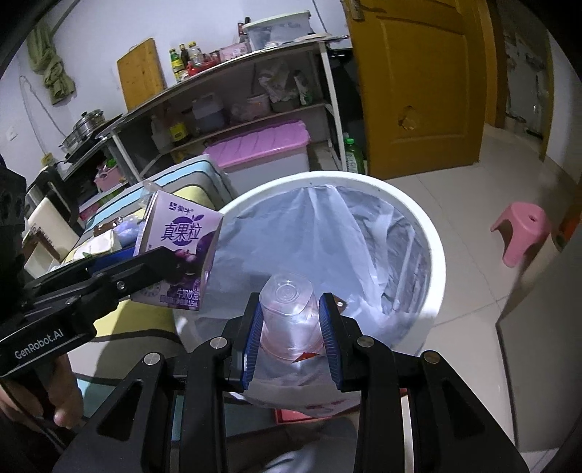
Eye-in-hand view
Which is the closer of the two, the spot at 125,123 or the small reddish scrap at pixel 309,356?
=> The small reddish scrap at pixel 309,356
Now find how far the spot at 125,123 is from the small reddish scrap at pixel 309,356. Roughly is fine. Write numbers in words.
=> One hundred thirty-four centimetres
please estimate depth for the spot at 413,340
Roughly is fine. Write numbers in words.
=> Eleven centimetres
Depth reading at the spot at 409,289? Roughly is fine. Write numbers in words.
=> Twenty centimetres
